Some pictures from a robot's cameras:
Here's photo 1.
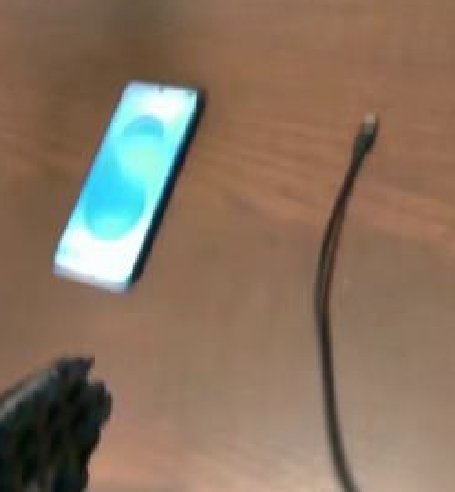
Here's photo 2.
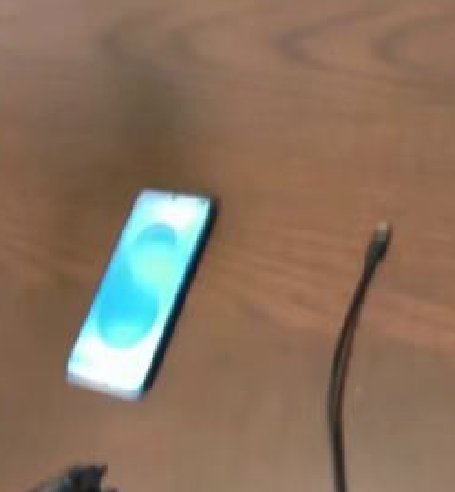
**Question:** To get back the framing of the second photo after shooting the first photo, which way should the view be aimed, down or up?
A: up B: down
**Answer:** A

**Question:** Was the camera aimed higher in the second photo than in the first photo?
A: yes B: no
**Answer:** A

